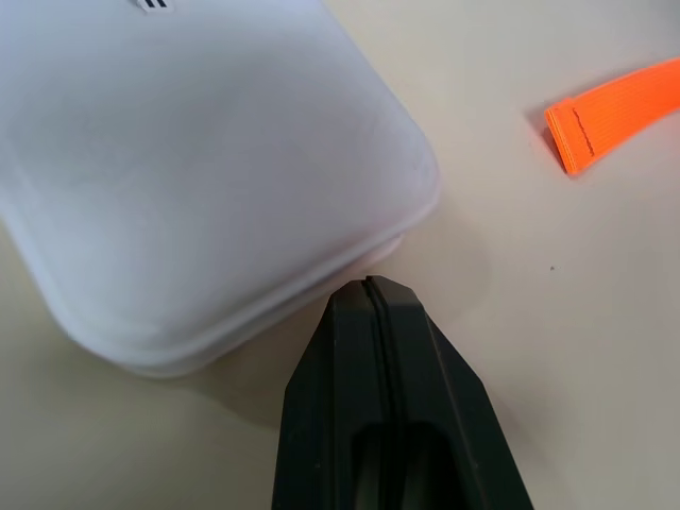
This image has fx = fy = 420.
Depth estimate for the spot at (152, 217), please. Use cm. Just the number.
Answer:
7.4
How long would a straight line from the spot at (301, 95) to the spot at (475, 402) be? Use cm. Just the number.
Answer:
7.0
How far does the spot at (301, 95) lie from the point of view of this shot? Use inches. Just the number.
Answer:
3.6
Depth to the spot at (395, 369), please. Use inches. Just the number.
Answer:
2.4
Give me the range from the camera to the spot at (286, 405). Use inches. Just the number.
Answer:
2.5
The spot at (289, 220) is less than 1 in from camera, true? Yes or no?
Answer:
No.
